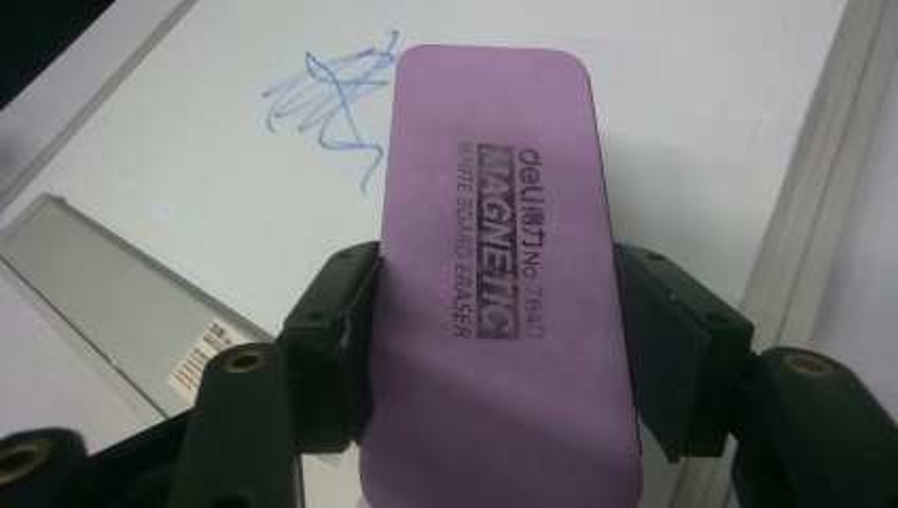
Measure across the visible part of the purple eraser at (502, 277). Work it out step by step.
Actual size ≈ 4.5 cm
Opposite edges: (380, 277), (615, 277)
Size in the image = 615 − 380 = 235 px
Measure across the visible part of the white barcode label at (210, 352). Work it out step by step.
Actual size ≈ 3.2 cm
Opposite edges: (177, 388), (233, 328)
Size in the image = √((233 − 177)² + (388 − 328)²) = 82 px
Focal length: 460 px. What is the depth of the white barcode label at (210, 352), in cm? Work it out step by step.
Distance from the camera = focal length × actual size / size in the image = 460 × 3.2 / 82 = 18.0 cm
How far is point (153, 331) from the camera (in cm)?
20.3
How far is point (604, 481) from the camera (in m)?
0.07
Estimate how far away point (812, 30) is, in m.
0.17
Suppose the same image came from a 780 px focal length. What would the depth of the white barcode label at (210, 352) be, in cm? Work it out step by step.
Distance from the camera = focal length × actual size / size in the image = 780 × 3.2 / 82 = 30.4 cm
